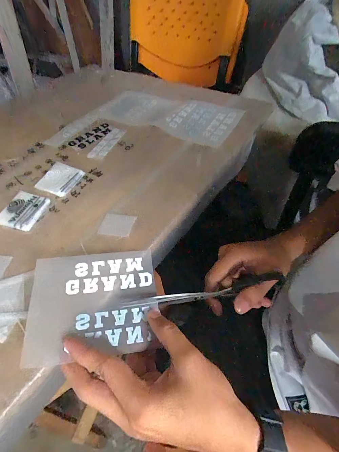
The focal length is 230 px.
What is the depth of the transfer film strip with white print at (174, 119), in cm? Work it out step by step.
Endpoints: (110, 101), (233, 129)
Actual size ≈ 24.8 cm
Size in the image = √((233 − 110)² + (129 − 101)²) = 126 px
Distance = focal length × actual size / size in the image = 230 × 24.8 / 126 = 45.3 cm
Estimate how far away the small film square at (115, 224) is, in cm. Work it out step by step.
Endpoints: (100, 223), (132, 227)
Actual size ≈ 4.2 cm
Size in the image = √((132 − 100)² + (227 − 223)²) = 32 px
Distance = focal length × actual size / size in the image = 230 × 4.2 / 32 = 30.2 cm
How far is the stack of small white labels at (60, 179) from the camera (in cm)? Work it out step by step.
Endpoints: (34, 187), (85, 173)
Actual size ≈ 8.2 cm
Size in the image = √((85 − 34)² + (187 − 173)²) = 53 px
Distance = focal length × actual size / size in the image = 230 × 8.2 / 53 = 35.6 cm
